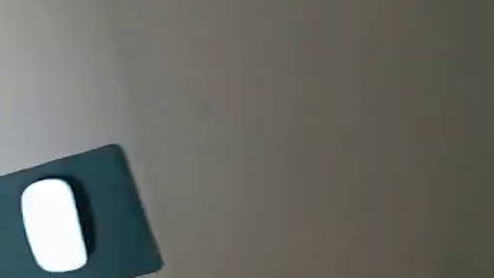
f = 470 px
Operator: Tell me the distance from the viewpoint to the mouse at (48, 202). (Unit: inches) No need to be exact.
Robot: 20 inches
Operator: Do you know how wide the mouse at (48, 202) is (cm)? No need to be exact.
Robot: 6 centimeters
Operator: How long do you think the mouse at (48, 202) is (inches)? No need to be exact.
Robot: 4 inches
